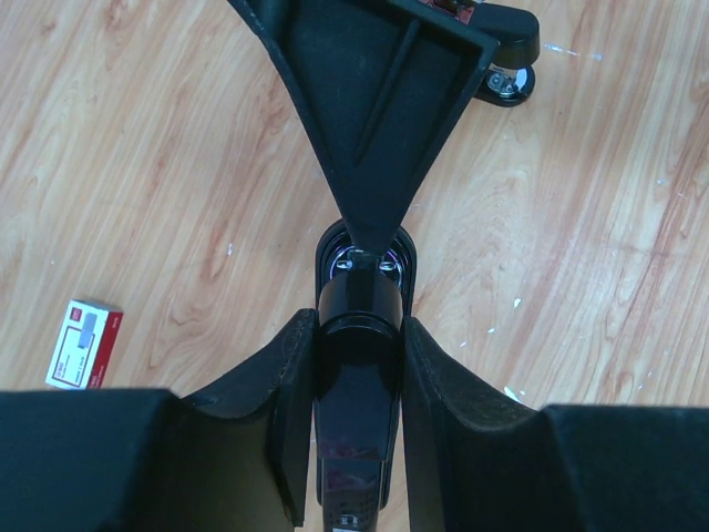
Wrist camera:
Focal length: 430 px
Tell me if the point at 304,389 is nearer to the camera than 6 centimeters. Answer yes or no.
no
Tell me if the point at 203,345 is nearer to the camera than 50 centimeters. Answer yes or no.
yes
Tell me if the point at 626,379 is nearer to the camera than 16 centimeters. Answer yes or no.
no
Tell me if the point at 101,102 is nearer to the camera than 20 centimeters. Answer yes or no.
no
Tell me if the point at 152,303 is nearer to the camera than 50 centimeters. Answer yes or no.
yes
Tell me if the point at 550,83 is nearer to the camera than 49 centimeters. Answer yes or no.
yes
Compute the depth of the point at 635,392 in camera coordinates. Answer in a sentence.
It's roughly 27.8 centimeters from the lens.
